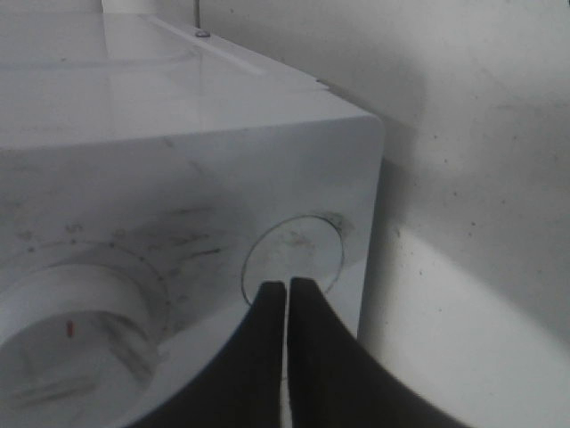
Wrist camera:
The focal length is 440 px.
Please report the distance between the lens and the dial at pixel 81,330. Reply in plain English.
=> The dial at pixel 81,330 lies at roughly 97 millimetres from the camera.
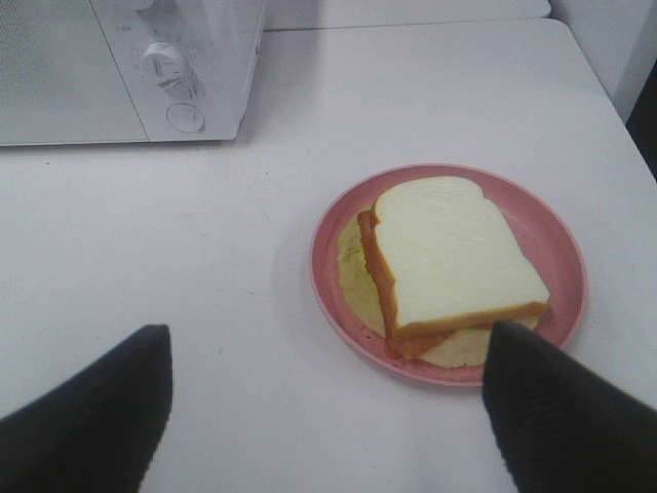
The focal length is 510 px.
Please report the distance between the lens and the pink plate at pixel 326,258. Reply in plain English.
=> The pink plate at pixel 326,258 lies at roughly 422 millimetres from the camera.
